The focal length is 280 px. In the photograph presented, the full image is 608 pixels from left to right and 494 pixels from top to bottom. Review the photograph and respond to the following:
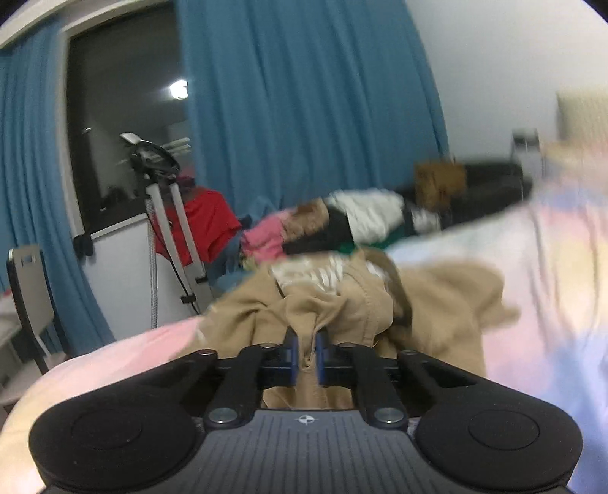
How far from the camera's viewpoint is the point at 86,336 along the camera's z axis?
1.100 m

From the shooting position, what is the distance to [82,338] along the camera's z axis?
1.090 meters

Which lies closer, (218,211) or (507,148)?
(218,211)

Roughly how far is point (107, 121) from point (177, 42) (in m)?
0.617

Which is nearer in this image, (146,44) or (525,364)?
(525,364)

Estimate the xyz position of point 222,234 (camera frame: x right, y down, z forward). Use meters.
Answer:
(-0.312, -0.108, 1.036)

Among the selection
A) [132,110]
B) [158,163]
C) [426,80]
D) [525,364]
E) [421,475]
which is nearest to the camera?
[421,475]

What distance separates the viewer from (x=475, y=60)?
3.785ft

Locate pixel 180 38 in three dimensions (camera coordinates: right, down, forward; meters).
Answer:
(-0.641, -1.156, 1.007)

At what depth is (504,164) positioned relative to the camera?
4.027 ft

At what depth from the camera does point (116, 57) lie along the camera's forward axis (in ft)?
3.478

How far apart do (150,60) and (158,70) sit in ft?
0.331

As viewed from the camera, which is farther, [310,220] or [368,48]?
[368,48]

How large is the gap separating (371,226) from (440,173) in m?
0.721

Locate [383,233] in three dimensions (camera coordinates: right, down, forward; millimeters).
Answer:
(292, -109, 1020)

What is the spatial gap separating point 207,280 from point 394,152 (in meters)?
1.293

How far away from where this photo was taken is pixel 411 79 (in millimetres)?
1520

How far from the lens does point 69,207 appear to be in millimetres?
1100

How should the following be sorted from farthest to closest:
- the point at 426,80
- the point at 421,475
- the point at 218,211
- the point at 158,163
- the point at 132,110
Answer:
the point at 426,80, the point at 132,110, the point at 218,211, the point at 158,163, the point at 421,475

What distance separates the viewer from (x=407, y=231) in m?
1.043

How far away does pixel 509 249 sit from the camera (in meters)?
0.413

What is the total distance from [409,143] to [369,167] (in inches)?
14.39

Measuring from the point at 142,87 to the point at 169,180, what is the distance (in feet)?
2.854
